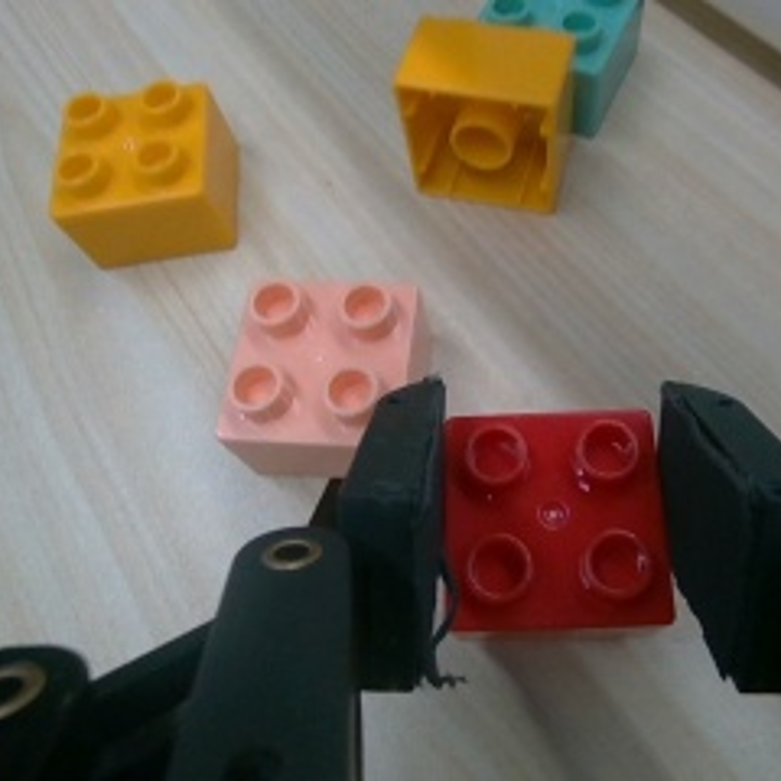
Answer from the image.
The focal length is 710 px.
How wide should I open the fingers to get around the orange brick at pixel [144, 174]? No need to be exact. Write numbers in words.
four centimetres
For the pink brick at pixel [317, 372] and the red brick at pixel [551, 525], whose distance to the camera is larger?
the pink brick
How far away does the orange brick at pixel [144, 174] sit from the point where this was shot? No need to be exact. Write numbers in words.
fourteen centimetres
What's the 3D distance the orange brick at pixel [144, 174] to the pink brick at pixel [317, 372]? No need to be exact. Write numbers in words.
six centimetres
